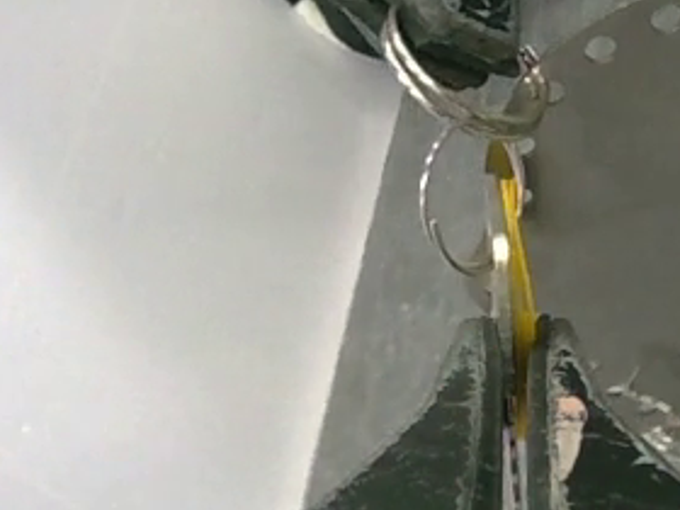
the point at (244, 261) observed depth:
33.8 inches
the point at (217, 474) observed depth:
31.7 inches
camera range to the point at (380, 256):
33.3 inches
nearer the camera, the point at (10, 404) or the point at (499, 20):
the point at (499, 20)
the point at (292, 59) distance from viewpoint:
36.6 inches
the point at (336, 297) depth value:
34.6 inches
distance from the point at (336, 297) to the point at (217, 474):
6.7 inches
